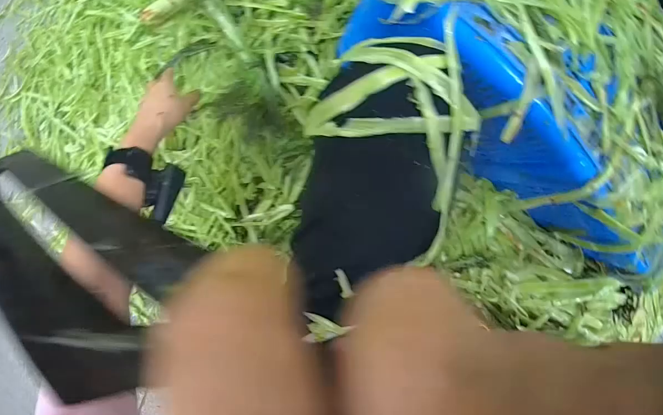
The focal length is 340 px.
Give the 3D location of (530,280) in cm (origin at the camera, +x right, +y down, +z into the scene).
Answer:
(34.8, 11.8, 50.7)

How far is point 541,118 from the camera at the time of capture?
0.29m

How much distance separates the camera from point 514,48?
270mm

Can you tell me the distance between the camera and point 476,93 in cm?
31.7

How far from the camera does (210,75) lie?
0.59 meters

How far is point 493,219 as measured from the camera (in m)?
0.54

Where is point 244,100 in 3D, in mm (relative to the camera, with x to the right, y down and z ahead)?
(-150, -191, 569)

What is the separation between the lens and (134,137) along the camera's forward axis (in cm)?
31.2

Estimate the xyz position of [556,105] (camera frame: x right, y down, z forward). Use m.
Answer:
(0.226, -0.104, 0.275)

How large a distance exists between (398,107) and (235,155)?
388 millimetres

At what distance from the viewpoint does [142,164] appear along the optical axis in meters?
0.31

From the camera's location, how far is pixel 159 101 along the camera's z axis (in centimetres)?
35.5

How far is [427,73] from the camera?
23.3cm
